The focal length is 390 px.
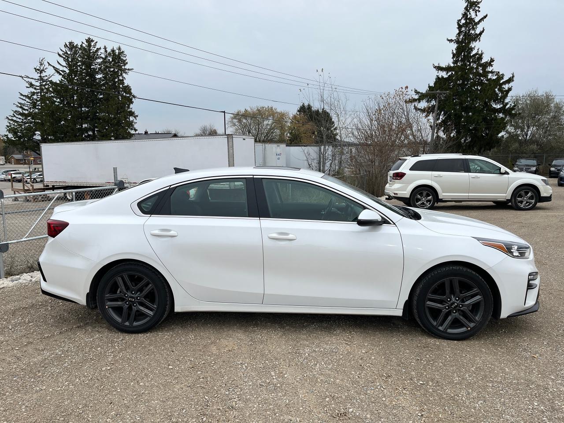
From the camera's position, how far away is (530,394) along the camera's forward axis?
2785mm

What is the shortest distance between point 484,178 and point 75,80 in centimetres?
4383

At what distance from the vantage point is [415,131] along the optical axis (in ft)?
73.4

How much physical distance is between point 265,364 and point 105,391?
1219 millimetres

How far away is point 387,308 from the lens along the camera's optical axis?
11.6ft

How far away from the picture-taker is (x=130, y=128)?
143 ft

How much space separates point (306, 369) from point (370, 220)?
1.36m

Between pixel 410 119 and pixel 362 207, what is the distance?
66.2ft

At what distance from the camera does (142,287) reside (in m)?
3.65

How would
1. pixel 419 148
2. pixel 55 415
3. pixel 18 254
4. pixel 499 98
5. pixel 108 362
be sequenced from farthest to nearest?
pixel 499 98 > pixel 419 148 > pixel 18 254 > pixel 108 362 > pixel 55 415

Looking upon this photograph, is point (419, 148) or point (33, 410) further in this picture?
point (419, 148)

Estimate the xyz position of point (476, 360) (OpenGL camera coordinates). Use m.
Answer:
(1.62, -1.24, -3.22)

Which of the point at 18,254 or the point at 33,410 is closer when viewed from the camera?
the point at 33,410

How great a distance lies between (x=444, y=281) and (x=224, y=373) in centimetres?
206

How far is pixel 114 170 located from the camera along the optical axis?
66.2 feet

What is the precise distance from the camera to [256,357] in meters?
3.30

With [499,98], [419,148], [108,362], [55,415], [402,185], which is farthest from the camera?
[499,98]

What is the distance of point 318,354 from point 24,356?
2.57 metres

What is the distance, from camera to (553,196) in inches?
644

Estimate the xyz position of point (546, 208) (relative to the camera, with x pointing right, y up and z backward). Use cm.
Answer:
(846, 9, -1238)

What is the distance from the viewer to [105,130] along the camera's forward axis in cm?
4150

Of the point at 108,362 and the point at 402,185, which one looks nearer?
the point at 108,362

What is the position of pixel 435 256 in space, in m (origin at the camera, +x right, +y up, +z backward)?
(1.35, -0.40, -3.41)
